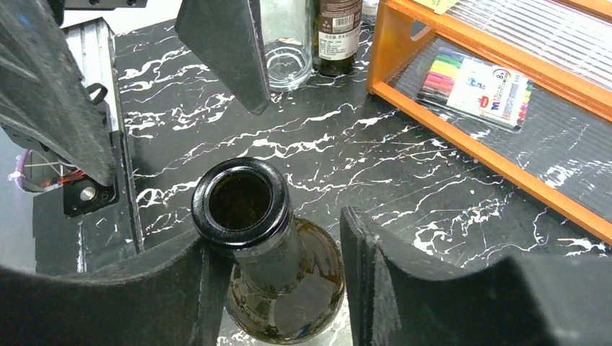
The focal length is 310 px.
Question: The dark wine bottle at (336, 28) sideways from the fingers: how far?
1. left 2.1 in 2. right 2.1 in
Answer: 2

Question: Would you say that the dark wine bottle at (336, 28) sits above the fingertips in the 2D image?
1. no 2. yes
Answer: 2

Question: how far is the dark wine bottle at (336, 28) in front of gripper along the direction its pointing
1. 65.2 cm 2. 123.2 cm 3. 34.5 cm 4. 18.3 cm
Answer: 3

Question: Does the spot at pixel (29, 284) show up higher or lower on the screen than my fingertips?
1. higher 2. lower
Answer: 2

